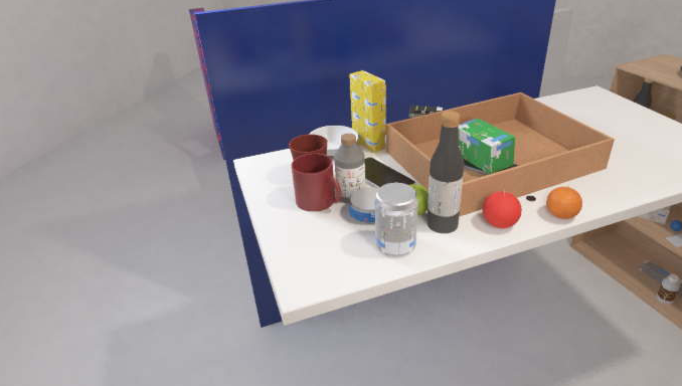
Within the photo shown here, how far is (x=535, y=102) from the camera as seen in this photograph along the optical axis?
1.192m

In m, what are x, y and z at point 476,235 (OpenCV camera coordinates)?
(0.252, 0.079, 0.888)

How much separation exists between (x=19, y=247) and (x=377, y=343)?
1789 millimetres

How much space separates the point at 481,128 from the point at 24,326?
1.906 metres

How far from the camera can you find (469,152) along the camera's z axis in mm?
1072

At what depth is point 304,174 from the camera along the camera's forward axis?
93.2 cm

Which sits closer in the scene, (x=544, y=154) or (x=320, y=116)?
(x=544, y=154)

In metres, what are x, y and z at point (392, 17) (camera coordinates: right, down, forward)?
(0.152, -0.515, 1.385)

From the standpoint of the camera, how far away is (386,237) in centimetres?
83.0

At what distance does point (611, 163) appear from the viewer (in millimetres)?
1069

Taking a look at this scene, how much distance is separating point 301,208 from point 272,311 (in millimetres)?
963

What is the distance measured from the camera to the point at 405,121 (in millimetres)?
1137

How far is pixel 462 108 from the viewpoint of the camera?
3.884ft

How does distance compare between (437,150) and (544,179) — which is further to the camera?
(544,179)

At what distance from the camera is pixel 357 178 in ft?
3.167

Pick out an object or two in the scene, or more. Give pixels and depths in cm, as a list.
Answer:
- box (368, 110): 111.4 cm
- bottle (349, 166): 94.5 cm
- mug (315, 185): 94.5 cm

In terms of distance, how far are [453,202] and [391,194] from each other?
12.6cm

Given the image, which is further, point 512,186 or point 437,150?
point 512,186
